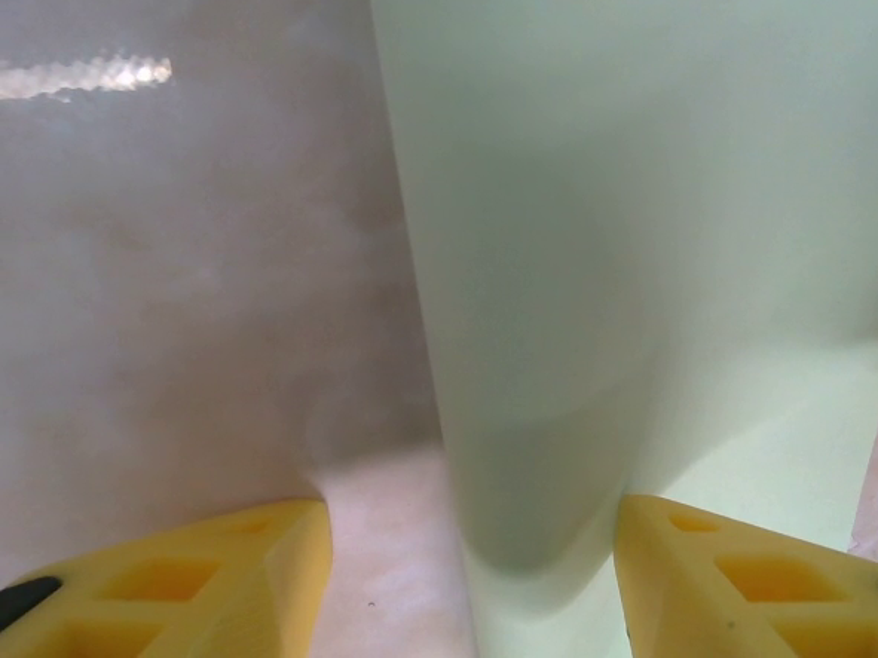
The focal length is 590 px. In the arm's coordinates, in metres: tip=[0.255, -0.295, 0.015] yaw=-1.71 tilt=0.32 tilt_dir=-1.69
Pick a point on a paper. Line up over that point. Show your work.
Paper: at (669, 242)
Spot straight below the gripper: (465, 508)
Gap right in the image ~ 0.030 m
Gap up in the image ~ 0.044 m
Image right, in the arm's axes = (cos(yaw), sin(yaw)) = (cos(-1.71), sin(-1.71)) = (-0.139, -0.990)
Image up, in the arm's axes = (-sin(yaw), cos(yaw)) = (0.990, -0.139)
Move = gap right * image right + gap up * image up = 0.030 * (-0.139, -0.990) + 0.044 * (0.990, -0.139) = (0.039, -0.036) m
New position = tip + move = (0.255, -0.295) + (0.039, -0.036) = (0.294, -0.331) m
Distance to move = sqrt(0.039**2 + (-0.036)**2) = 0.053 m
Lined up before moving (within 0.02 m)? 0.053 >= 0.02, so no
